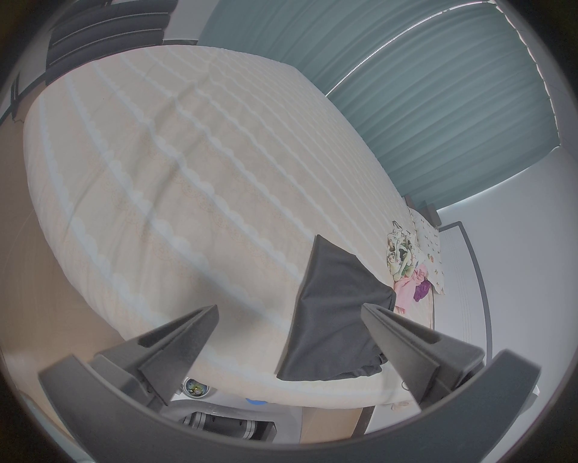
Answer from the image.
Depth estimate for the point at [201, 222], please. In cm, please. 17.3 cm
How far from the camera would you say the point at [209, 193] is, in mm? 190 mm
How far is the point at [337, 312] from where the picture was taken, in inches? 9.3 in
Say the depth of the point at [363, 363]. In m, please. 0.234 m
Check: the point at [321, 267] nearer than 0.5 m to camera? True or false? true
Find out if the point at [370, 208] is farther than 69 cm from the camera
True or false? false
